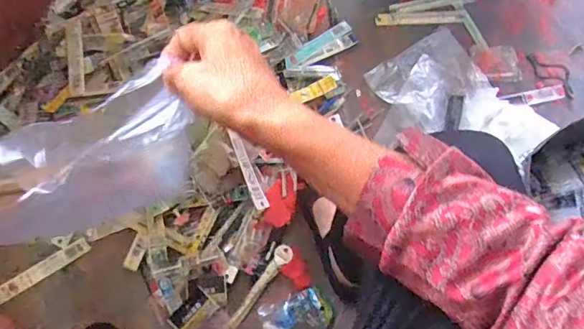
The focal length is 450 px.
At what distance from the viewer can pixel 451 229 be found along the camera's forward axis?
0.261 meters

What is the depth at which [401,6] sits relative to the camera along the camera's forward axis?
0.893 metres

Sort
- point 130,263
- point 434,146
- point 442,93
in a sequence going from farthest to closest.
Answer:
1. point 442,93
2. point 130,263
3. point 434,146

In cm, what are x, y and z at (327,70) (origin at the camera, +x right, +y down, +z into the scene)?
(6.7, -17.9, 85.9)

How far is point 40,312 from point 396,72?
726 millimetres

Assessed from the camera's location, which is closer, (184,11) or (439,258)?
(439,258)

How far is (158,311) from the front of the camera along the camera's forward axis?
707mm

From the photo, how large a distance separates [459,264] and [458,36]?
27.97 inches

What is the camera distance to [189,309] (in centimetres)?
69.0

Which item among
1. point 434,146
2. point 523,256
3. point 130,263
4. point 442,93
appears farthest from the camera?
point 442,93

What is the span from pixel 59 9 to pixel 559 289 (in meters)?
0.890

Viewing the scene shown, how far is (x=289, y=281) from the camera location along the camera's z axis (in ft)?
2.386

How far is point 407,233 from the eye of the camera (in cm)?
26.9

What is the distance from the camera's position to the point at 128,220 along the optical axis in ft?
2.383

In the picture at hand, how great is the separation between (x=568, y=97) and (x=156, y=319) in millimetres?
820

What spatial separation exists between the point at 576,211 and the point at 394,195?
22.39 inches

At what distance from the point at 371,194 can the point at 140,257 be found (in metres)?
0.557

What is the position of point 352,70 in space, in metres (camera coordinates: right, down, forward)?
(0.114, -0.176, 0.853)

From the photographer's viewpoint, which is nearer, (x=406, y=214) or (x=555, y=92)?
(x=406, y=214)

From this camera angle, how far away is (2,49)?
2.622ft

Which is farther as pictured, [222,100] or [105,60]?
[105,60]

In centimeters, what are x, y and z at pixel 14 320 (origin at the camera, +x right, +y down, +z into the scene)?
(-43.8, 24.6, 71.7)

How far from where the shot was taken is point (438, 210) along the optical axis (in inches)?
10.45
